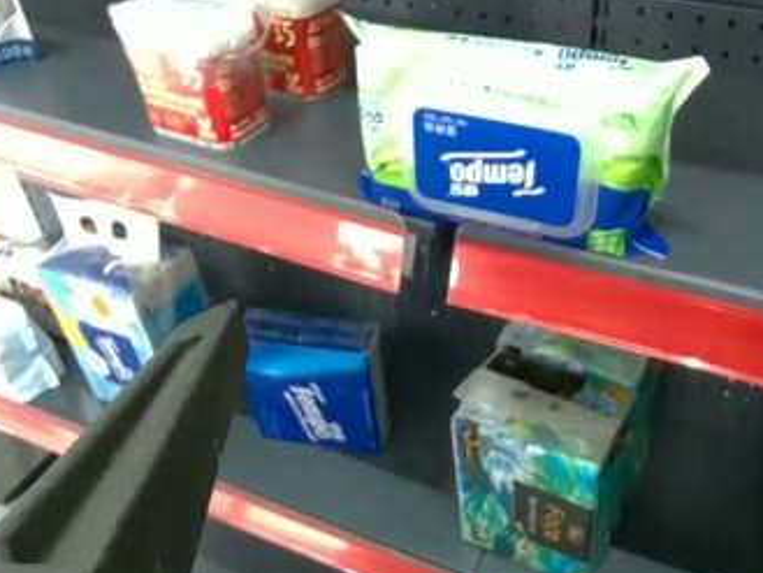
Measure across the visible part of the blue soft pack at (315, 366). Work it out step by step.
Real size: about 13.2 cm
Opposite edges: (315, 316), (315, 444)
Size in the image = 444 - 316 = 128 px
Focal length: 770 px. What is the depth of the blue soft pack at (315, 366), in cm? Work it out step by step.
Depth = focal length * real size / size in the image = 770 * 13.2 / 128 = 79.4 cm
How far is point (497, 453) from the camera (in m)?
0.613
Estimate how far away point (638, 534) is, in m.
0.739
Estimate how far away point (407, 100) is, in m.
0.400
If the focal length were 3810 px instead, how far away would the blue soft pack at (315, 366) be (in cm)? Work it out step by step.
Depth = focal length * real size / size in the image = 3810 * 13.2 / 128 = 392.9 cm
